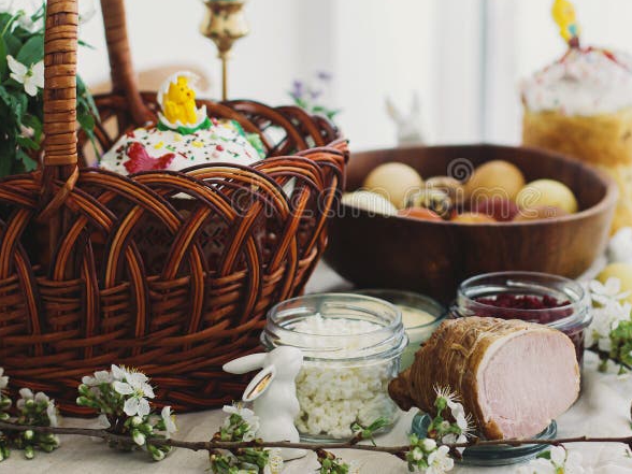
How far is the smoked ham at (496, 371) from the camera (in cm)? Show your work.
Endpoints: (391, 380), (576, 400)
Real size ≈ 14.2 cm
Apparent size = sqrt((576 - 391)^2 + (400 - 380)^2) = 186 px
Focal length ≈ 900 px
Depth = focal length * real size / apparent size = 900 * 14.2 / 186 = 68.7 cm
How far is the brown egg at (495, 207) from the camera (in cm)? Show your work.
Endpoints: (472, 204), (518, 213)
Real size ≈ 5.3 cm
Apparent size = sqrt((518 - 472)^2 + (213 - 204)^2) = 47 px
Depth = focal length * real size / apparent size = 900 * 5.3 / 47 = 101.5 cm
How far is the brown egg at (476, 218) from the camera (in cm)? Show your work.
Endpoints: (450, 219), (495, 219)
Real size ≈ 5.1 cm
Apparent size = 495 - 450 = 45 px
Depth = focal length * real size / apparent size = 900 * 5.1 / 45 = 102.0 cm
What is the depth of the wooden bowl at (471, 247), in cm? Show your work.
Endpoints: (327, 229), (612, 216)
Real size ≈ 29.8 cm
Apparent size = sqrt((612 - 327)^2 + (229 - 216)^2) = 285 px
Depth = focal length * real size / apparent size = 900 * 29.8 / 285 = 94.1 cm
